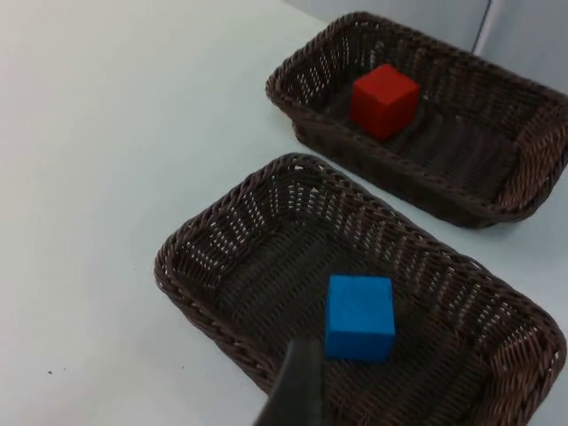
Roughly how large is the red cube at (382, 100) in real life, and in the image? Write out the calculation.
Actual size ≈ 7.9 cm
Endpoints: (354, 81), (412, 121)
Apparent size = √((412 − 354)² + (121 − 81)²) = 70 px
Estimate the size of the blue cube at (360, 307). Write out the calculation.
Actual size ≈ 6.8 cm
Endpoints: (358, 359), (362, 276)
Apparent size = √((362 − 358)² + (359 − 276)²) = 83 px
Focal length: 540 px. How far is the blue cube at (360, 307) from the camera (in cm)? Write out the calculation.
Depth = focal length × actual size / apparent size = 540 × 6.8 / 83 = 44.2 cm
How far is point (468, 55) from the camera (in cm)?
58.4
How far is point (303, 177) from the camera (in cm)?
51.1
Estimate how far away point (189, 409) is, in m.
0.431
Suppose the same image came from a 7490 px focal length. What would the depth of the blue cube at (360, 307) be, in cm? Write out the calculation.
Depth = focal length × actual size / apparent size = 7490 × 6.8 / 83 = 613.6 cm
